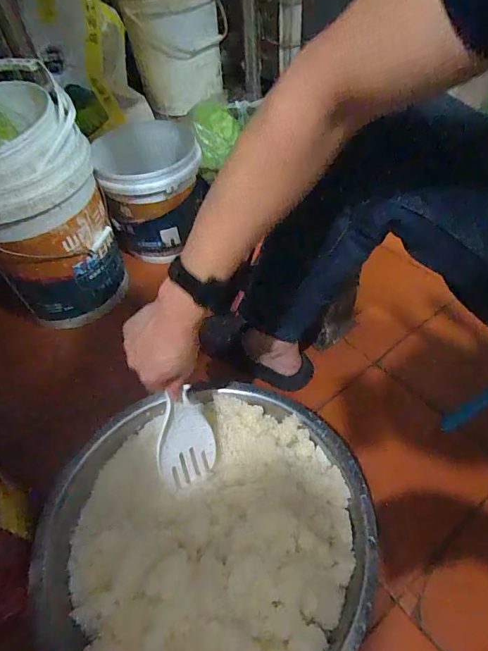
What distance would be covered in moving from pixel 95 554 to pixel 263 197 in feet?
1.777

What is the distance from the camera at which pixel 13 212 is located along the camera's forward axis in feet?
2.400

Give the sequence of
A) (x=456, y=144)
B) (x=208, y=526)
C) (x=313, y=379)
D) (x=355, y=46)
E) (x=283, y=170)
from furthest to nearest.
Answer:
(x=313, y=379), (x=208, y=526), (x=456, y=144), (x=283, y=170), (x=355, y=46)

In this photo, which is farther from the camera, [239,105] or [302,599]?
[239,105]

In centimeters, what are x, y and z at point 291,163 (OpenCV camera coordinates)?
(4.4, -14.5, 37.3)

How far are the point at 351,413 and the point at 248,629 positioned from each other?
42.9 centimetres

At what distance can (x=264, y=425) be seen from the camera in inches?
26.19

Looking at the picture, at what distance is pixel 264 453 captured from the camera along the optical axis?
24.93 inches

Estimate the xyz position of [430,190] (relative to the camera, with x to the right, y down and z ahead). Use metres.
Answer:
(0.208, -0.148, 0.450)

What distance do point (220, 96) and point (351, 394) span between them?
2.902 feet

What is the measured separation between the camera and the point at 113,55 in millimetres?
1081

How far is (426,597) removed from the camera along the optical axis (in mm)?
590

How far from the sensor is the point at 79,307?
0.960m

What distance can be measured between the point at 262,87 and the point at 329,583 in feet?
4.626

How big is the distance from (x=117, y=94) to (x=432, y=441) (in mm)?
1114

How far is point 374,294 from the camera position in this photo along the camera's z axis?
940mm

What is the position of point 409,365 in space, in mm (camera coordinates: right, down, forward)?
(351, 86, 837)

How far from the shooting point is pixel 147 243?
1.082 metres

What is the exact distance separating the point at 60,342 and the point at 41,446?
12.62 inches

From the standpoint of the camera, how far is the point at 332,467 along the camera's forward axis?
598mm

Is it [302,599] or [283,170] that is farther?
[302,599]

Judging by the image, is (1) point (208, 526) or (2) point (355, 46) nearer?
(2) point (355, 46)

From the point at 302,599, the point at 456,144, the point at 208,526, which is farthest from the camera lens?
the point at 208,526
